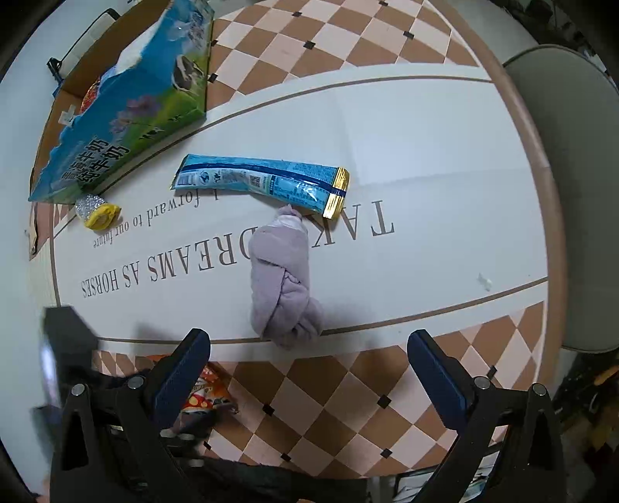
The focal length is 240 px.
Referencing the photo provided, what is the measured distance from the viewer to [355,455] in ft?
0.635

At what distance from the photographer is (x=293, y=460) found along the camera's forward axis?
20.7 centimetres

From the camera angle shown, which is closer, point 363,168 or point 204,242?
point 363,168

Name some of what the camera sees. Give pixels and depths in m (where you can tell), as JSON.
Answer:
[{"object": "rolled lilac cloth", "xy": [282, 279], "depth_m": 0.182}, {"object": "grey chair", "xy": [573, 155]}, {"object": "small yellow packet", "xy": [99, 211]}, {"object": "round table", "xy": [387, 387], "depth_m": 0.183}, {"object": "long blue packet", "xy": [259, 182], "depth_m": 0.176}, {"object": "cardboard box", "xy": [128, 105]}]

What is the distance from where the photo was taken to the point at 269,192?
178 mm

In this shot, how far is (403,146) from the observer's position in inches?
6.60

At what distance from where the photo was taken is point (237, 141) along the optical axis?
19.3cm

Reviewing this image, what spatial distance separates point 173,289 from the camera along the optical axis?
214 mm

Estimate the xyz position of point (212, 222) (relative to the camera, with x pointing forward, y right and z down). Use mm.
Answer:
(201, -86, -35)

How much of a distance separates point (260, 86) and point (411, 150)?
0.512 ft

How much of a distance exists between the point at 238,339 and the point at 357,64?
0.937 ft

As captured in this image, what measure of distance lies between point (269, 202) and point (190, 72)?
0.167 metres

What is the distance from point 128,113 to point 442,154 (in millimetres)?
300

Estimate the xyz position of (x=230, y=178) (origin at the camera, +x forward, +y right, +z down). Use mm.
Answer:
(184, -65, -70)

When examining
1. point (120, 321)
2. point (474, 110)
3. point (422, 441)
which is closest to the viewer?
point (474, 110)

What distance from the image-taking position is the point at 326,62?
6.79 inches

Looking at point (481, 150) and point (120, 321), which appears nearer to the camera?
point (481, 150)

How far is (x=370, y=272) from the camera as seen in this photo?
180 millimetres
